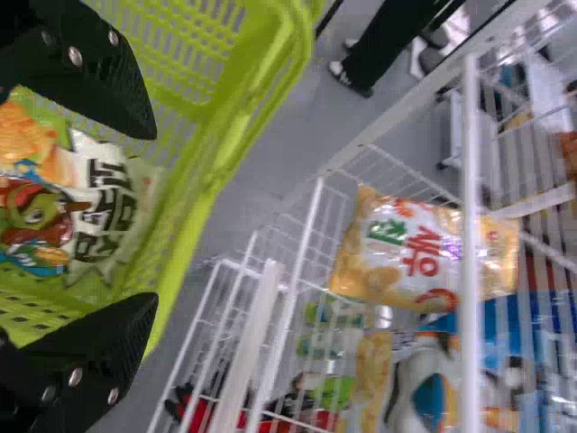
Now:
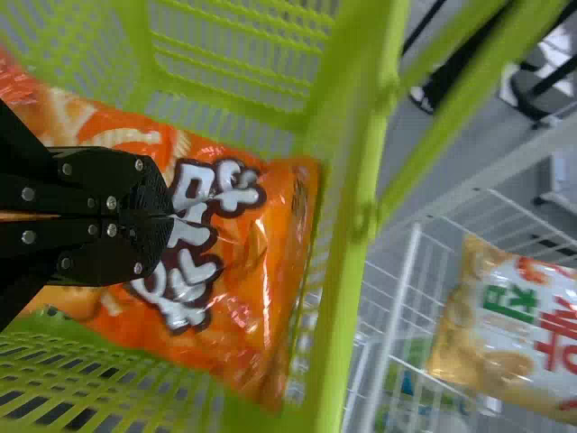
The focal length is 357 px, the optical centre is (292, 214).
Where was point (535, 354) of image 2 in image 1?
[401, 266]
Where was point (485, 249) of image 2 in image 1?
[373, 195]
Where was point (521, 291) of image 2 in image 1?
[395, 223]
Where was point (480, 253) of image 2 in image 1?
[369, 198]
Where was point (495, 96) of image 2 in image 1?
[406, 71]
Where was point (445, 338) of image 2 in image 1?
[342, 263]
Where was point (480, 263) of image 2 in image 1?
[368, 206]
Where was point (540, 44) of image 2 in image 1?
[443, 25]
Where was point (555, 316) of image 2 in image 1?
[417, 238]
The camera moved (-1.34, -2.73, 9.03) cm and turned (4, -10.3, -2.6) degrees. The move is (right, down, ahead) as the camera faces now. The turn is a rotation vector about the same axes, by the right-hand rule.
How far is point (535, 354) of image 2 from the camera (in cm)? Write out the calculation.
In image 1: (401, 266)
Lens distortion: small
With the camera's turn undone = (401, 266) rotated by (-4, 10.3, 2.6) degrees = (475, 304)
Shift in x = 475 − 535 = -60 px
Pixels from centre = 475 − 292 = 183 px
Depth = (focal length × move right − pixels from centre × move ahead) / shift = (357 × (-1.34) − 183 × 9.03) / (-60) = (-478.38 − 1652.49) / (-60) = -2130.87 / (-60) = 35.5 cm
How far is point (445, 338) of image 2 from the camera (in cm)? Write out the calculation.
In image 1: (342, 263)
Lens distortion: small
With the camera's turn undone = (342, 263) rotated by (-4, 10.3, 2.6) degrees = (408, 295)
Shift in y = 295 − 338 = -43 px
Pixels from centre = 295 − 214 = 81 px
Depth = (focal length × move down − pixels from centre × move ahead) / shift = (357 × (-2.73) − 81 × 9.03) / (-43) = (-974.61 − 731.43) / (-43) = -1706.04 / (-43) = 39.7 cm
